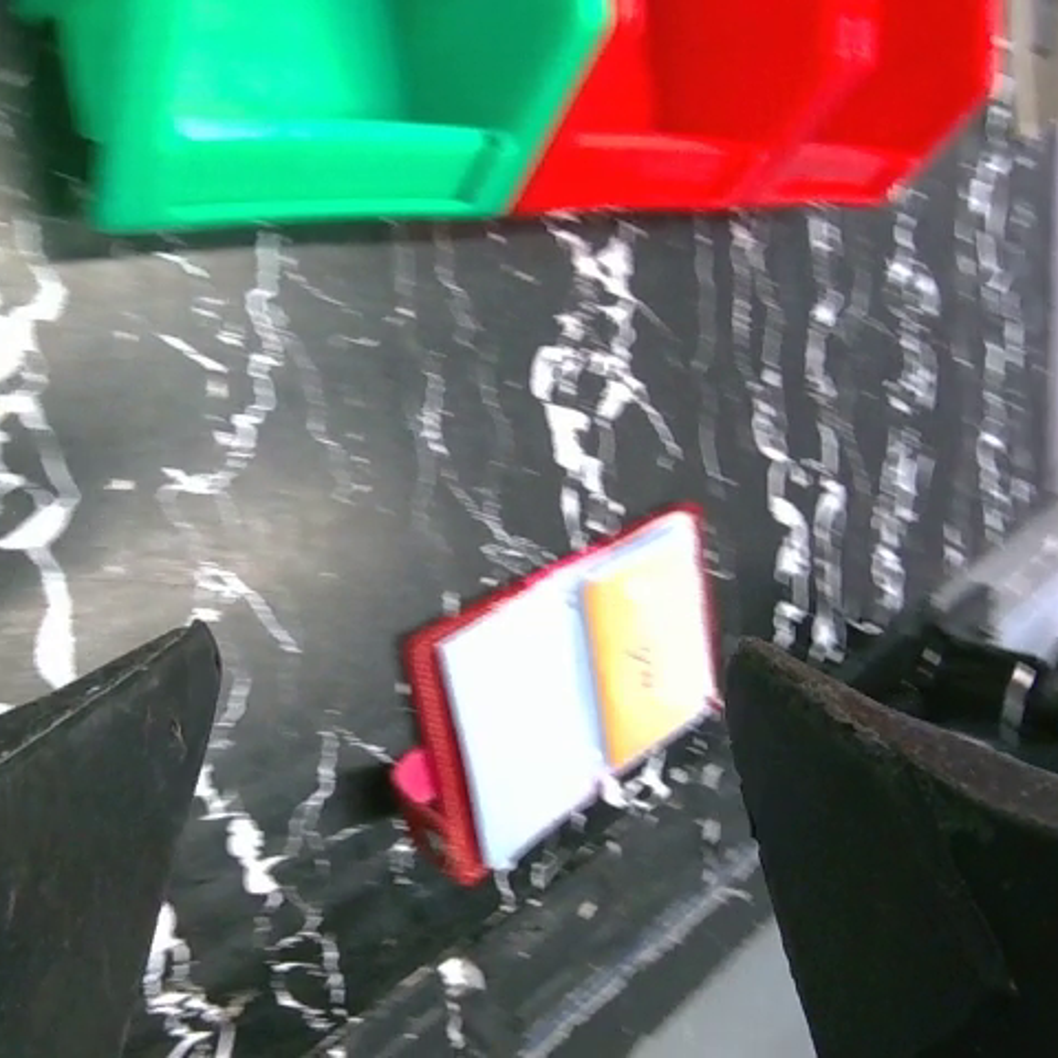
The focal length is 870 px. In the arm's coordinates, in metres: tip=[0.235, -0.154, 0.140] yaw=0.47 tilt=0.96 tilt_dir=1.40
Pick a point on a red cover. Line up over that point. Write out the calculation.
Red cover: at (430, 776)
Spot straight below the gripper: (184, 548)
Offset right in the picture ≈ 0.083 m
Offset up in the picture ≈ -0.092 m
Picture right, in the arm's axes = (cos(yaw), sin(yaw)) = (cos(0.47), sin(0.47)) = (0.892, 0.453)
Picture up, in the arm's axes = (-sin(yaw), cos(yaw)) = (-0.453, 0.892)
Move = offset right · picture right + offset up · picture up = 0.083 · (0.892, 0.453) + (-0.092) · (-0.453, 0.892) = (0.116, -0.044) m
Target = tip + move = (0.235, -0.154) + (0.116, -0.044) = (0.351, -0.198) m
Length of the move = √(0.116² + (-0.044)²) = 0.124 m
Lined up before the move (within 0.02 m)? 0.124 ≥ 0.02, so no
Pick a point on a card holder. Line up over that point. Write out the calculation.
Card holder: at (576, 671)
Spot straight below the gripper: (184, 548)
Offset right in the picture ≈ 0.152 m
Offset up in the picture ≈ -0.065 m
Picture right, in the arm's axes = (cos(yaw), sin(yaw)) = (cos(0.47), sin(0.47)) = (0.892, 0.453)
Picture up, in the arm's axes = (-sin(yaw), cos(yaw)) = (-0.453, 0.892)
Move = offset right · picture right + offset up · picture up = 0.152 · (0.892, 0.453) + (-0.065) · (-0.453, 0.892) = (0.165, 0.011) m
Target = tip + move = (0.235, -0.154) + (0.165, 0.011) = (0.400, -0.143) m
Length of the move = √(0.165² + 0.011²) = 0.165 m
Lined up before the move (within 0.02 m)? 0.165 ≥ 0.02, so no
